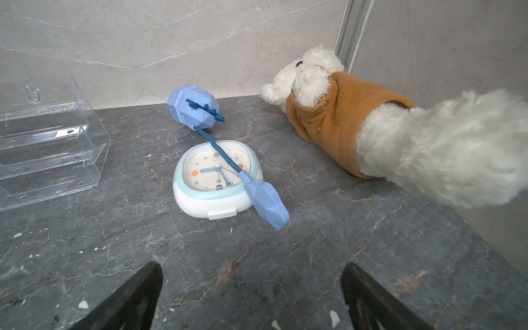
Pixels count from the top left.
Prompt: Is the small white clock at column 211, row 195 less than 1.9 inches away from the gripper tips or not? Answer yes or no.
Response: no

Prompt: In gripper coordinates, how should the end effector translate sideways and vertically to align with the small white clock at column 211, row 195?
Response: 1.6 inches to the left; 1.0 inches down

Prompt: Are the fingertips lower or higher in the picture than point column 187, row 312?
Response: higher

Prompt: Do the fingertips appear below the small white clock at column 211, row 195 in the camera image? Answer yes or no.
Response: yes

